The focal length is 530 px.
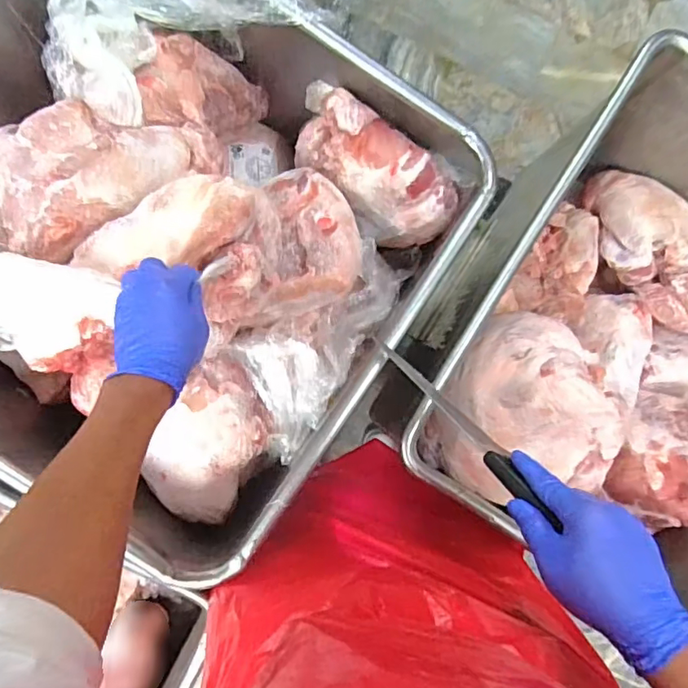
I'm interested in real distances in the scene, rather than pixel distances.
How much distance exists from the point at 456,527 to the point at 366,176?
0.474m

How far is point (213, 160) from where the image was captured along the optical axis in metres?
0.699

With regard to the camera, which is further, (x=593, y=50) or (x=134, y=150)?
(x=593, y=50)

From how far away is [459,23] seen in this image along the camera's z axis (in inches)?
49.28

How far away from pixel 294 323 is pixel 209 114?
34.4 cm

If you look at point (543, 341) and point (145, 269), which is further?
point (543, 341)

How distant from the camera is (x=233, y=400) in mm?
729

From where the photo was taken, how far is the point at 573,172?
0.671 meters

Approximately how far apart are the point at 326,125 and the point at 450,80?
69.7 centimetres

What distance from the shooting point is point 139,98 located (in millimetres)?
662

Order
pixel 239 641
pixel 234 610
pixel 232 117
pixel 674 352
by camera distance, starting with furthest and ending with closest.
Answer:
pixel 674 352 > pixel 232 117 > pixel 234 610 > pixel 239 641

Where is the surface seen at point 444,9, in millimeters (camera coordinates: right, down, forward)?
(232, -772, 1235)

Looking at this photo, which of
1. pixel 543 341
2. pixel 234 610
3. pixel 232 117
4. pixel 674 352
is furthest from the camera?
pixel 674 352

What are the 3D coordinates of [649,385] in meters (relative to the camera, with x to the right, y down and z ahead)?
(0.571, 0.077, 1.001)

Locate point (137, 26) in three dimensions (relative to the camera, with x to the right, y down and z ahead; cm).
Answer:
(-27.5, -42.2, 71.1)

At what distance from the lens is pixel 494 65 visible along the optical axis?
1284 mm

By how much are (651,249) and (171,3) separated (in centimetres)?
80.5

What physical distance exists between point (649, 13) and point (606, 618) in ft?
4.818

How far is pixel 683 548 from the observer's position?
929mm

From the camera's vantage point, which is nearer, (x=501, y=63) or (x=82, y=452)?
(x=82, y=452)

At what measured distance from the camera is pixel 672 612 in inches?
14.39

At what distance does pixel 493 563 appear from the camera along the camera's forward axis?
605mm

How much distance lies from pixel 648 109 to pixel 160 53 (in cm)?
71.8
